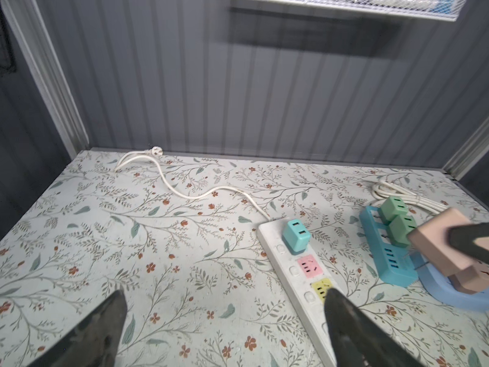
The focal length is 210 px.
Which of the two gets the smaller horizontal pixel coordinate, the pink plug at (x=439, y=245) or the teal plug at (x=297, y=236)?
[a] the pink plug
[b] the teal plug
[b] the teal plug

If the gripper drifted off the teal plug at (x=297, y=236) and ended up over the pink plug at (x=439, y=245), which way did it drift, left or right?
[a] right
[b] left
[a] right

Is it true that the blue power strip is closer to the camera than the pink plug at (x=439, y=245)?
[a] no
[b] yes
[a] no

By the rule that equal-sized things look smaller with distance, which of two equal-sized objects at these positions would seem smallest, the blue power strip or the pink plug at (x=439, y=245)?
[a] the pink plug
[b] the blue power strip
[b] the blue power strip

